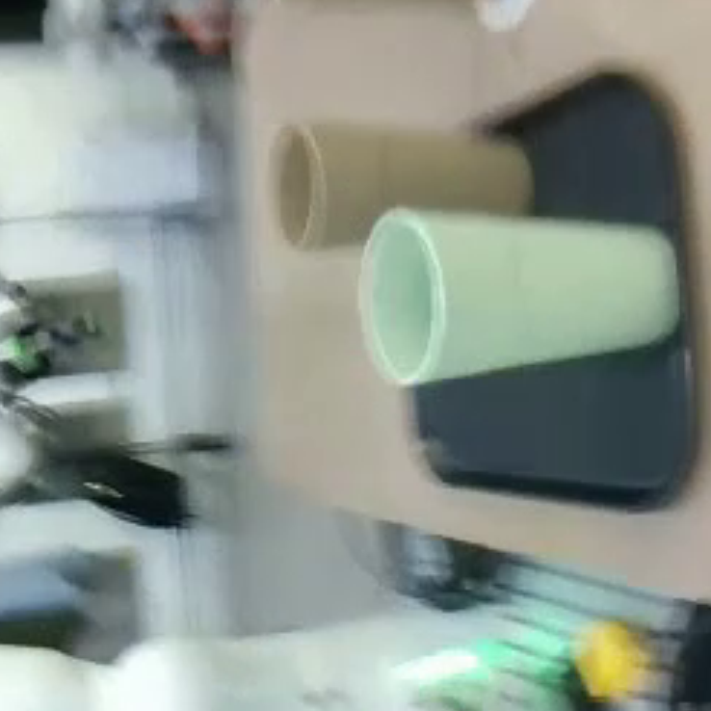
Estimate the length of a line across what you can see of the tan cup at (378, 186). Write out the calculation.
Actual span: about 16.8 cm
Opposite edges: (276, 186), (530, 186)
Span in pixels = 530 - 276 = 254 px
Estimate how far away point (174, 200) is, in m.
4.27
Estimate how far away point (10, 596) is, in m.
3.85
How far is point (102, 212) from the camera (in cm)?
416.3
